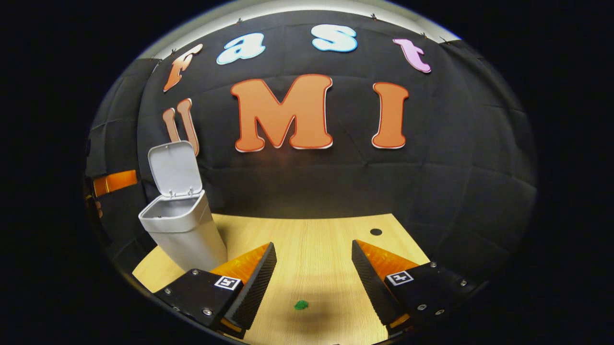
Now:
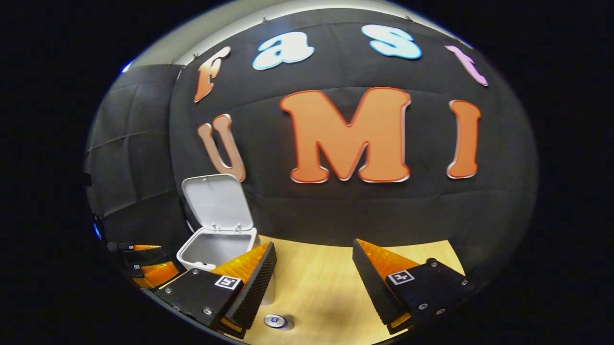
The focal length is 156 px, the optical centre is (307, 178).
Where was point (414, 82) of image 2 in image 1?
[342, 70]
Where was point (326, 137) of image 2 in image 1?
[263, 113]
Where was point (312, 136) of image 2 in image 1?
[252, 113]
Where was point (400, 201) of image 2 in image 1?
[329, 167]
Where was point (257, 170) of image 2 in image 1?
[208, 144]
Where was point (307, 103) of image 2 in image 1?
[249, 88]
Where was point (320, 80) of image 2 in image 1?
[264, 71]
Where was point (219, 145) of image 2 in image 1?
[179, 125]
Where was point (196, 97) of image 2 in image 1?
[166, 87]
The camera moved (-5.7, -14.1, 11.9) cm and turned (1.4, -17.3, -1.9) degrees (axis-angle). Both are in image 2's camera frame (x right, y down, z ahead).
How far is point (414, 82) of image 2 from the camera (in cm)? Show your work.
Same point in image 1: (342, 70)
Lens distortion: too large to triangulate
Depth ≈ 34.3 cm
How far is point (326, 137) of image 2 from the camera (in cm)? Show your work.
Same point in image 1: (263, 113)
Lens distortion: too large to triangulate
Depth ≈ 51.0 cm
